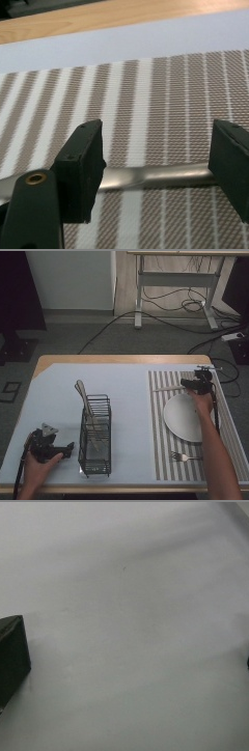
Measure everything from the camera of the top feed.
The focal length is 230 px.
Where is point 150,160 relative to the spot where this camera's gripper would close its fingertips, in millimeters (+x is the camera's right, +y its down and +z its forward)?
(0, 15, 23)

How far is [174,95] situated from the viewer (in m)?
0.152

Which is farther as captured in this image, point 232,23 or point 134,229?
point 232,23

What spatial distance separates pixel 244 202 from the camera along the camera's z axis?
2.86 inches

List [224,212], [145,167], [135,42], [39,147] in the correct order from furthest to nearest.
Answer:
[135,42] > [39,147] > [145,167] > [224,212]

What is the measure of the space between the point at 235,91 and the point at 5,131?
6.67 inches

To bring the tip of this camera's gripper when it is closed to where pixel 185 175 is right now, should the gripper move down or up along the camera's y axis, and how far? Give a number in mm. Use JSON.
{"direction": "down", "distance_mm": 22}

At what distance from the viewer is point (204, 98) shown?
14.5cm

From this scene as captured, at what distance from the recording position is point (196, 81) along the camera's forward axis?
0.503ft

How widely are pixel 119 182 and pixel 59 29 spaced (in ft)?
0.686

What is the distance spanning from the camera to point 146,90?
161 mm

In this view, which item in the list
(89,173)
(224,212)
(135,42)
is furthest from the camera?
(135,42)

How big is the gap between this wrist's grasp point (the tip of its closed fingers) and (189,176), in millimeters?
31

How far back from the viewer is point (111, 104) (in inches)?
6.45

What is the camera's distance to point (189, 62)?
0.163m

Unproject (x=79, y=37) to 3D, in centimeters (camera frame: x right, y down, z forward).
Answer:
(-4.2, -8.2, 21.4)

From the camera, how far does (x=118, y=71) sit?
0.585 feet

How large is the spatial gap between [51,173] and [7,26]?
0.986 ft

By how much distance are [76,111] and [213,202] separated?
11.0cm

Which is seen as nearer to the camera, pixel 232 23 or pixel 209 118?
pixel 209 118

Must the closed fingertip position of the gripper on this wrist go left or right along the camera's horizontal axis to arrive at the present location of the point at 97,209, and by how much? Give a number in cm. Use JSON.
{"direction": "left", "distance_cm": 3.1}

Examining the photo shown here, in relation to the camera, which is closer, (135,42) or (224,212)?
(224,212)

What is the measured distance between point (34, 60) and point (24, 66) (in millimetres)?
11

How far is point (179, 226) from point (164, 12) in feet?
0.665

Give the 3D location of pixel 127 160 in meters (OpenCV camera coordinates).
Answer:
(0.002, 0.022, 0.138)

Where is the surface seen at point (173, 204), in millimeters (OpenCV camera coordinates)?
(26, 43, 119)

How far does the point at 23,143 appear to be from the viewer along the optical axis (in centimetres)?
16.8
